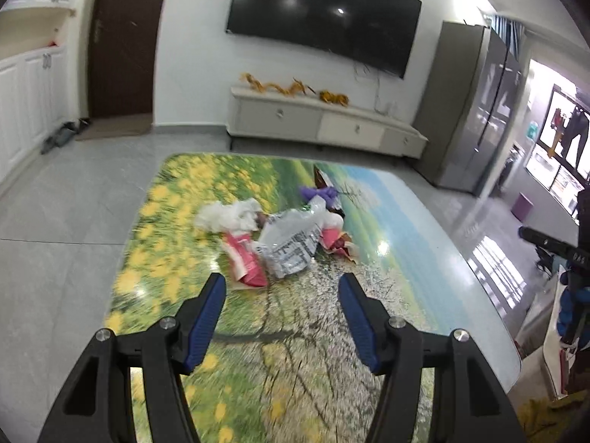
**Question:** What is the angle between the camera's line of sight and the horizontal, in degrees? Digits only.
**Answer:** 39

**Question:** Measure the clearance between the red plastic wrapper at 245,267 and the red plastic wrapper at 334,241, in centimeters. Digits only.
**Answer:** 9.0

